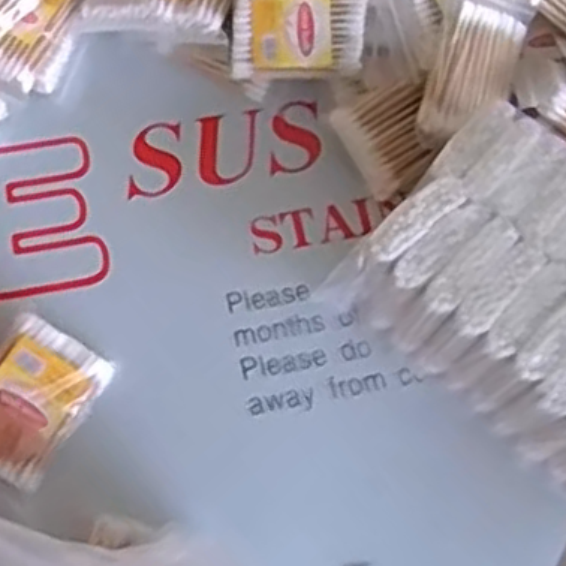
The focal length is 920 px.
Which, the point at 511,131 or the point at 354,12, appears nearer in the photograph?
the point at 511,131

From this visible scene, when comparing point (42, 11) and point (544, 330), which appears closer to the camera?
point (544, 330)

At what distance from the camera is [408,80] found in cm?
51.0

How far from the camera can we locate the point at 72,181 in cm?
50.8

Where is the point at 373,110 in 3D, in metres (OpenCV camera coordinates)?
(0.050, -0.096, 0.510)

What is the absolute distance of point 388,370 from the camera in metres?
0.48

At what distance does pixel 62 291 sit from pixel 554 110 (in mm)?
278

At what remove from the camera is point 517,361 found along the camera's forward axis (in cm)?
41.2

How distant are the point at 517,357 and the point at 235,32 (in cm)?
23.8

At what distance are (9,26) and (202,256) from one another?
0.16m

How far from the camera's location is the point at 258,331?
484mm

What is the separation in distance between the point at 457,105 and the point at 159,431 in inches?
9.15

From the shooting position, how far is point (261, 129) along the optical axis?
0.53 m

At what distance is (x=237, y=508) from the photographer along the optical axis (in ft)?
1.47

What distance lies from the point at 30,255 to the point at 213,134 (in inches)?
4.90

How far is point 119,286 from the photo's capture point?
0.49m

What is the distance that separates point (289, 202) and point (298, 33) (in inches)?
3.71

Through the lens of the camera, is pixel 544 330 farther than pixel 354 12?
No

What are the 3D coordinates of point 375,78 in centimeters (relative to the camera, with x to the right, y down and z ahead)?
(5.3, -11.7, 52.2)

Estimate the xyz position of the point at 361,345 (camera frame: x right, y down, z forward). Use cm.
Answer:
(4.1, 3.3, 48.6)

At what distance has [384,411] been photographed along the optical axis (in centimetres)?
47.4
